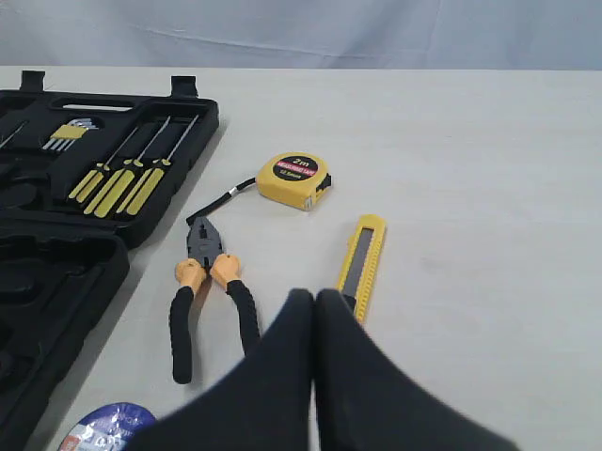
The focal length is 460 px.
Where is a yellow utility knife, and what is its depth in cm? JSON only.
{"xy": [362, 264], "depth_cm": 33.8}
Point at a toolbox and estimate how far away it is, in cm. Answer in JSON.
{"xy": [55, 235], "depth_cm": 33.6}
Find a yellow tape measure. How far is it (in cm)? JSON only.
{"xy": [293, 179], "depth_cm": 40.3}
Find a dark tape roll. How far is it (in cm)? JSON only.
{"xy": [105, 427], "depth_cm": 24.2}
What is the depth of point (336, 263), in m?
0.350
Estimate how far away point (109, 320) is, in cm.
31.4
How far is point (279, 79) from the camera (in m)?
0.624
